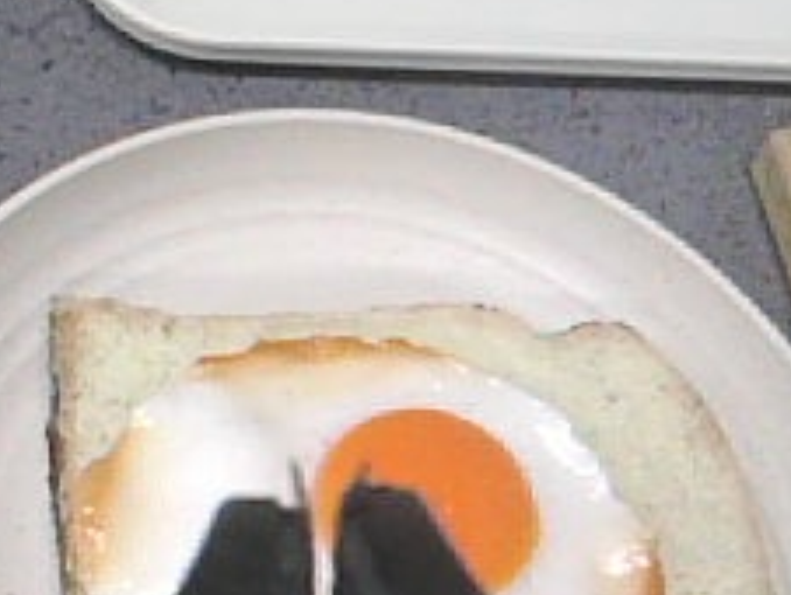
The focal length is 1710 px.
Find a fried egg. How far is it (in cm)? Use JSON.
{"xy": [295, 421], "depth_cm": 32.3}
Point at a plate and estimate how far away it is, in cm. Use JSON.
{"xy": [264, 211], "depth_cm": 37.0}
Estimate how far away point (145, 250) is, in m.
0.36
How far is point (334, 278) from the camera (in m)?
0.37
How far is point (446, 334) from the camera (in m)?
0.35
